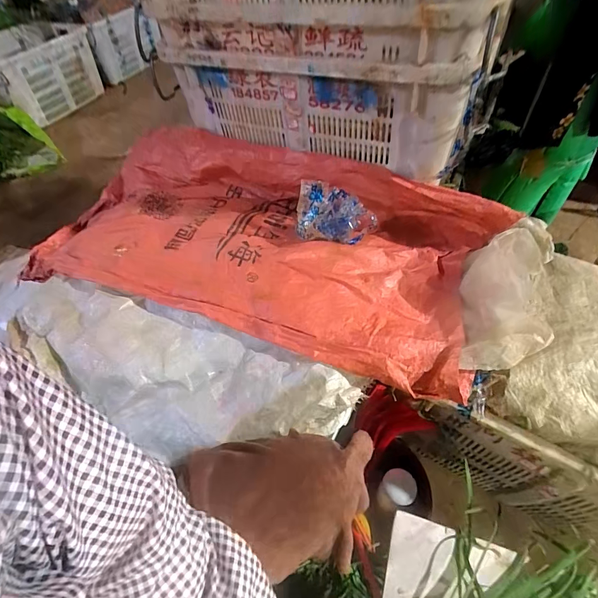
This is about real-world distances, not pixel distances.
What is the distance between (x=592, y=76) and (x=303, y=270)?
27.23 inches

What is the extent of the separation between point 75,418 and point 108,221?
662 millimetres

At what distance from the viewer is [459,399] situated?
0.517 m

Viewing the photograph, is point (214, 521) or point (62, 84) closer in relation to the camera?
point (214, 521)

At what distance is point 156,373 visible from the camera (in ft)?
1.948

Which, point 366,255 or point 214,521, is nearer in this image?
point 214,521

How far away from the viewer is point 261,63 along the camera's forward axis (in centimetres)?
62.3

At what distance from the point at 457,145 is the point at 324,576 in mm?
866

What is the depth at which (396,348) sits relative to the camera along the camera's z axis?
0.574 m

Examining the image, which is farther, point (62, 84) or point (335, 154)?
point (62, 84)

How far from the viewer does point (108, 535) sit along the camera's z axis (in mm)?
275

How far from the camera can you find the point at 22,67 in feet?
4.931

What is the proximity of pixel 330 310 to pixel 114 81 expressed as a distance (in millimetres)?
1989

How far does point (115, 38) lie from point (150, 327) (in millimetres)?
1583

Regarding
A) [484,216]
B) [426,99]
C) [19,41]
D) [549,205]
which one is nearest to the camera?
[426,99]

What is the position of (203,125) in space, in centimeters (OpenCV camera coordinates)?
(-21.2, -38.5, 78.9)

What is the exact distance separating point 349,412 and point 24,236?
1491mm

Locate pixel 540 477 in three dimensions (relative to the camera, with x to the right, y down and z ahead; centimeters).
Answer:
(42.1, 31.2, 62.1)

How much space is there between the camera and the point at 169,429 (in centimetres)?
56.8

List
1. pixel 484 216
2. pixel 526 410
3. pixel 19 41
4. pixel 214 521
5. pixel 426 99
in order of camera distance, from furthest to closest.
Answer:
pixel 19 41, pixel 484 216, pixel 426 99, pixel 526 410, pixel 214 521

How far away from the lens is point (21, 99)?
153.4 centimetres

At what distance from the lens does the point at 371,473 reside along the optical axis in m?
0.828

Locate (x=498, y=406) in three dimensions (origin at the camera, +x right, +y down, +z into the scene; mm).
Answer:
(316, 170, 564)
